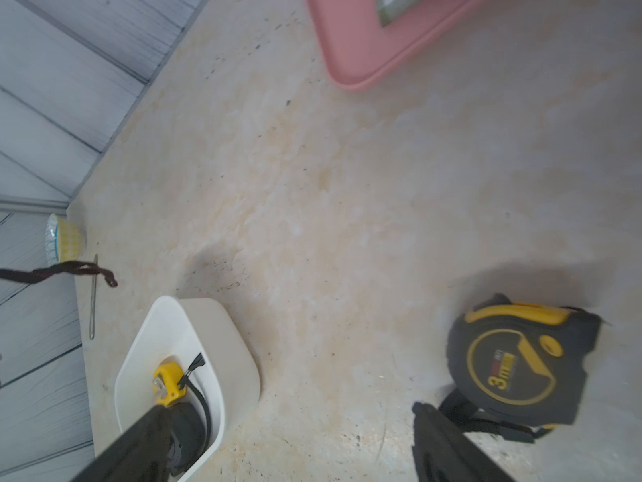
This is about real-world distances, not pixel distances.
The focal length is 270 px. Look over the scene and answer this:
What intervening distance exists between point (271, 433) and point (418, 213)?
0.263 meters

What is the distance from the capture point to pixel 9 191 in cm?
56.7

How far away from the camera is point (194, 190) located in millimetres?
359

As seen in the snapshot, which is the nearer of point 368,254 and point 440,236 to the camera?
point 440,236

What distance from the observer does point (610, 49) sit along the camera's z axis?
0.165 metres

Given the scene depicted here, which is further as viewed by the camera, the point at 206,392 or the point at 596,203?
the point at 206,392

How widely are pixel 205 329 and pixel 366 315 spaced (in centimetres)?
16.4

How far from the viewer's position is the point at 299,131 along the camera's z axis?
268mm

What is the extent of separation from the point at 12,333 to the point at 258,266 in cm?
70.0

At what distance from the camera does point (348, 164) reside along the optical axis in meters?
0.242

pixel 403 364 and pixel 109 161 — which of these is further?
pixel 109 161

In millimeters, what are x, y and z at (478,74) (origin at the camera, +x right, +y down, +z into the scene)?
(102, -101, 195)

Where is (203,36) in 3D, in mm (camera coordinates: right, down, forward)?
(-154, -246, 349)

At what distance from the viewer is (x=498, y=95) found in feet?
0.620

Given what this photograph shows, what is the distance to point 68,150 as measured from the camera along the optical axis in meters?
0.521

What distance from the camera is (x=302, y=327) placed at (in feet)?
0.869

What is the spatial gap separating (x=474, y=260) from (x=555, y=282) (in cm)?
4.1

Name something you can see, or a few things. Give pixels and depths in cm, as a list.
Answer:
- rubbery black-and-yellow tape measure (521, 366): 15.2 cm
